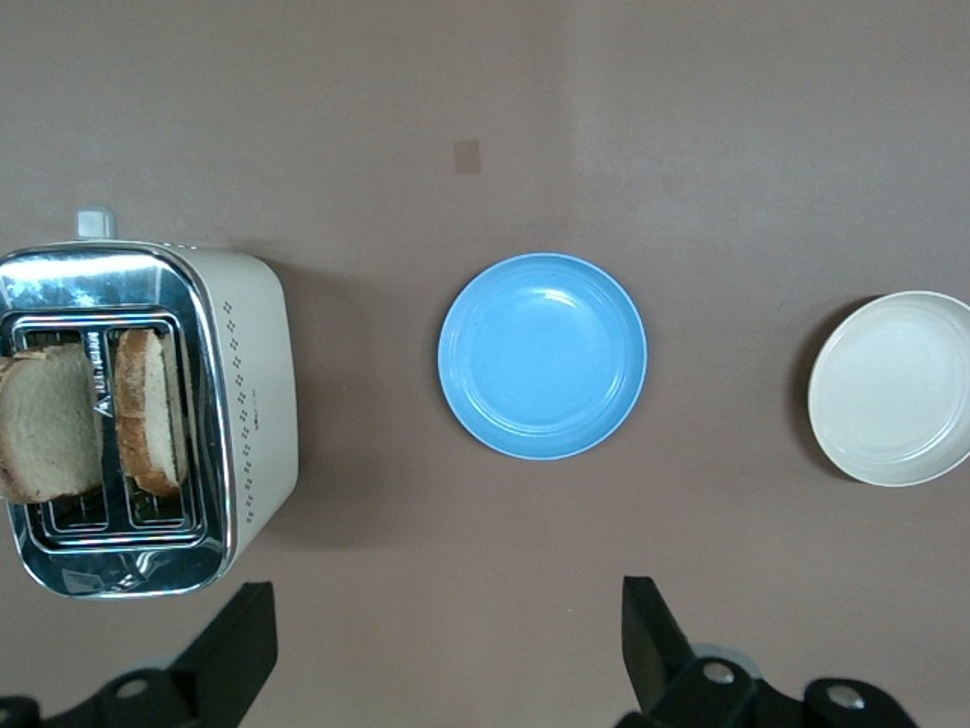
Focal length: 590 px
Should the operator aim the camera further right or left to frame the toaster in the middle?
left
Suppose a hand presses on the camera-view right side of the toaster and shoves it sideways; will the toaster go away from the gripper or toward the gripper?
away from the gripper
